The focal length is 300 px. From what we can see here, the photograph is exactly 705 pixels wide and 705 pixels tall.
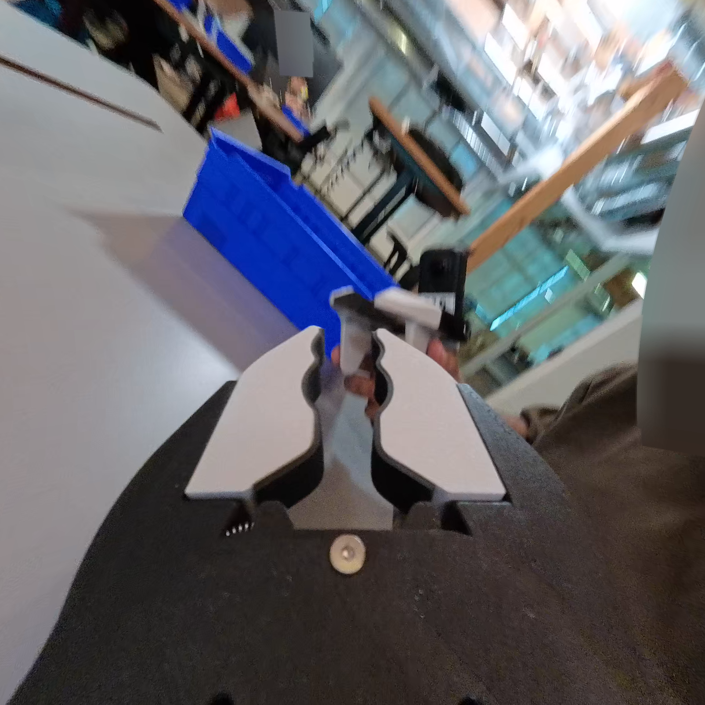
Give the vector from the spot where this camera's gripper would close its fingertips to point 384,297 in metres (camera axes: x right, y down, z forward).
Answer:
(0.020, -0.023, 0.028)

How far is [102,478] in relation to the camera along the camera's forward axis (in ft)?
0.47

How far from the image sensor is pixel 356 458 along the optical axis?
0.969 feet

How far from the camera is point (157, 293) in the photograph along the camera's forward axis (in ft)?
0.81

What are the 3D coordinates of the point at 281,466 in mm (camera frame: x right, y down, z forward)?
(-16, 26, 68)

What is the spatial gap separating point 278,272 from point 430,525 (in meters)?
0.34

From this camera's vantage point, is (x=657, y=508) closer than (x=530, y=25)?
Yes

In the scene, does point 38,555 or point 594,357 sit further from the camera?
point 594,357

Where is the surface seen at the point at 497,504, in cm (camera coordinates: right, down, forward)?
(3.0, 3.2, 6.2)

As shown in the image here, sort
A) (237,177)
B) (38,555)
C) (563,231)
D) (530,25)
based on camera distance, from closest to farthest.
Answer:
(38,555) → (237,177) → (530,25) → (563,231)

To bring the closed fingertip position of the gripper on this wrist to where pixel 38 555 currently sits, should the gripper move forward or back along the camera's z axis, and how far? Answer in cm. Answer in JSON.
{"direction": "back", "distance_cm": 2.9}

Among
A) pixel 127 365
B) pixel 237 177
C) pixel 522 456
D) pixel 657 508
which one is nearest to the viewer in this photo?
pixel 522 456

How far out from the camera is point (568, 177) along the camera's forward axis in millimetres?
2361

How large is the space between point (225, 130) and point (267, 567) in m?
3.60

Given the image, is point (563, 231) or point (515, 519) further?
point (563, 231)

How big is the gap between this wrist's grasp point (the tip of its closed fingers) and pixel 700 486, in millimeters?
272

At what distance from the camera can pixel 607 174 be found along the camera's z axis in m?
3.00

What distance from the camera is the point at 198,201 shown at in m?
0.34

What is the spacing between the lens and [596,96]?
2.35 metres

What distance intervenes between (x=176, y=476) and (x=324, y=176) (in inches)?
223.56

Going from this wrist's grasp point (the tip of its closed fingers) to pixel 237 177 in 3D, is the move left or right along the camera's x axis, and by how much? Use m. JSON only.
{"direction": "left", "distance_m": 0.123}

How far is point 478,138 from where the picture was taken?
4.89 m

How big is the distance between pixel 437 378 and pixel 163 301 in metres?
0.25

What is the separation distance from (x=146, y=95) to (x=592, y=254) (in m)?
5.28

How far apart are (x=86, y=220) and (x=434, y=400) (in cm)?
31.5

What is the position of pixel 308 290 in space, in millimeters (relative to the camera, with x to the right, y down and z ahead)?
(-53, -75, 355)

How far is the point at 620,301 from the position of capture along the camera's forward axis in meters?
3.83
